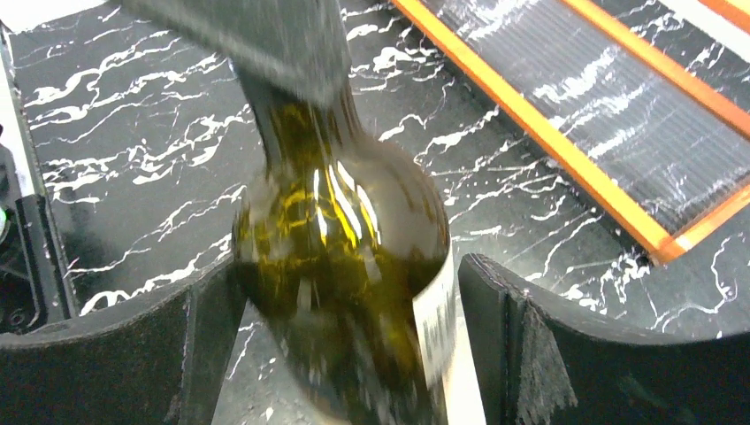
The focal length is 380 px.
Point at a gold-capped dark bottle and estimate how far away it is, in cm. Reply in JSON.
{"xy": [342, 238], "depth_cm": 10.3}
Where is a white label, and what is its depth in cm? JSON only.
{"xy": [436, 298], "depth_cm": 12.2}
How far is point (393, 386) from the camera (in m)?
0.125
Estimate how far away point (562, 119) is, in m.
0.382
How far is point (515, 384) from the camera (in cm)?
9.6
